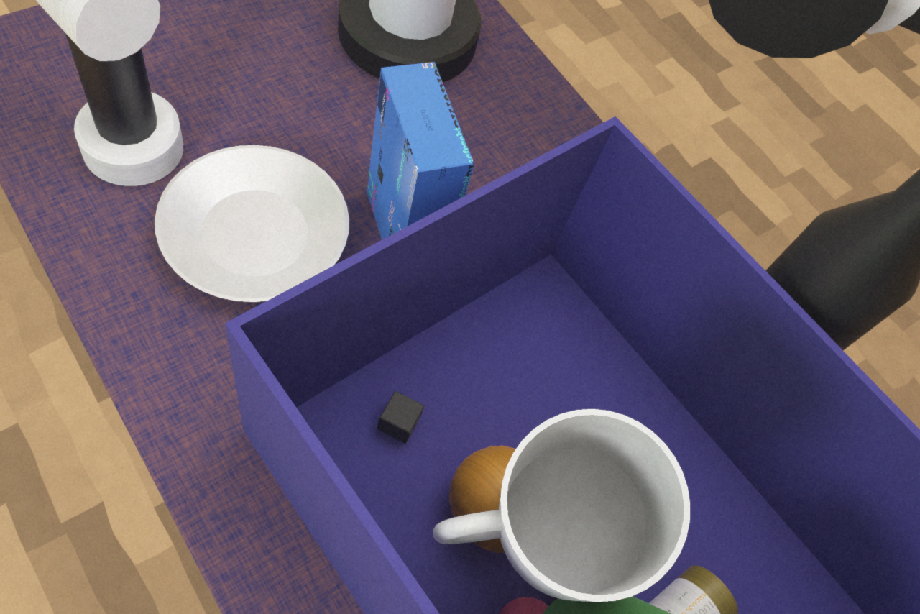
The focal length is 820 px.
Less than 0.29 m between the lens and the box seen at column 415, row 149? -> No
How far is the spot at column 739, row 234 from the plate seen at column 251, row 222? (in m) Reply in plain English. -> Between the spot at column 739, row 234 and the plate seen at column 251, row 222, the distance is 1.275 m.
If you measured from the camera, would the block seen at column 400, row 417 or the mug seen at column 586, row 508 be closer? Reply in plain English. -> Between the block seen at column 400, row 417 and the mug seen at column 586, row 508, the one more in the foreground is the mug.
how much further is the spot at column 739, row 234 than the spot at column 568, row 232 from the cam
(in m) Reply in plain English. -> The spot at column 739, row 234 is more remote from the camera than the spot at column 568, row 232 by 1.028 m.
Which would the camera see as farther away: the spot at column 833, row 431 or the plate seen at column 251, row 222? Reply in plain English. -> Looking at the spot at column 833, row 431 and the plate seen at column 251, row 222, the one further back is the plate seen at column 251, row 222.
Tell me if the spot at column 859, row 346 is nearer to the camera than 0.81 m. -> No
